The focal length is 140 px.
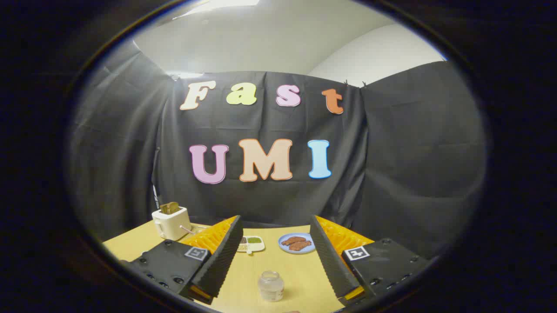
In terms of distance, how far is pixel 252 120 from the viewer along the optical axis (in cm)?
92.3

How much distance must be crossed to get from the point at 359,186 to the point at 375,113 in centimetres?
60.4

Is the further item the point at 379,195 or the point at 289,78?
the point at 289,78

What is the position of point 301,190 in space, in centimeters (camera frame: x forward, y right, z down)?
(90.0, 13.1, 21.2)

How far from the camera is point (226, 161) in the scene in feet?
2.968

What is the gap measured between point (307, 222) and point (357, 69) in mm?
1457

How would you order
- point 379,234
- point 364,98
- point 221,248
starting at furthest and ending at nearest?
point 364,98
point 379,234
point 221,248

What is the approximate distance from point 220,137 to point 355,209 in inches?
43.98

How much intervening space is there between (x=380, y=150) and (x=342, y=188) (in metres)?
0.393

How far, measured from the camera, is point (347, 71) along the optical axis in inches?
36.73

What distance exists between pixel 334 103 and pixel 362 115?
9.48 inches

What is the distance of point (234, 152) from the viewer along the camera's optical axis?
2.982 feet

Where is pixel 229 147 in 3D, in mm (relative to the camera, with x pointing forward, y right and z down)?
(910, -345, -115)

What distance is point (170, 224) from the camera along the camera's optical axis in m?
0.440

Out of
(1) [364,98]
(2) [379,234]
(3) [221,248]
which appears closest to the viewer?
(3) [221,248]

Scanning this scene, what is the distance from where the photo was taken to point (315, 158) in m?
0.899

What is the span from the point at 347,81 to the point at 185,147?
1473mm

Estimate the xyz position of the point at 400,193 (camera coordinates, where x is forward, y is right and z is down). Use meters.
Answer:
(0.605, 0.709, 0.212)

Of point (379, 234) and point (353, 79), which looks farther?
point (353, 79)

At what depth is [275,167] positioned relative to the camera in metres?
0.912

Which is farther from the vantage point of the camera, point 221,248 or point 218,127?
point 218,127

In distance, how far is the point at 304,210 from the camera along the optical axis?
88.2 cm

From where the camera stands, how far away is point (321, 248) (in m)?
0.090
